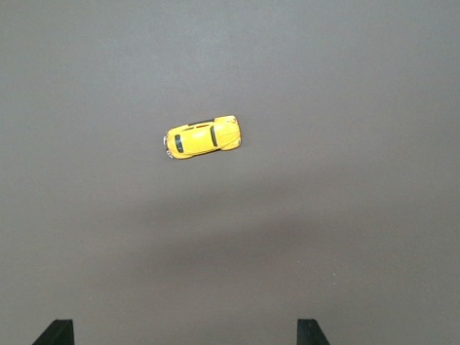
**What does the car measure across?
(a) 0.09 m
(b) 0.02 m
(c) 0.04 m**
(c)

**How long is the car at its longest point?
(a) 0.06 m
(b) 0.11 m
(c) 0.04 m**
(b)

